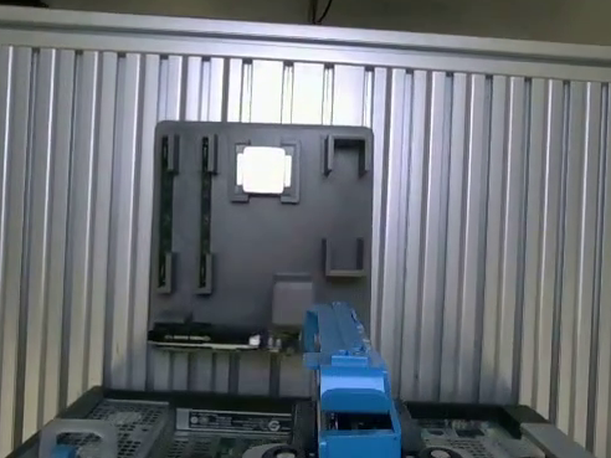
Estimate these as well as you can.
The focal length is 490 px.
[INFO] depth at the spot at x=338, y=155: 0.464m.
[INFO] the spot at x=339, y=8 z-depth: 1.322m.
[INFO] viewer distance to the spot at x=65, y=73: 0.460m.
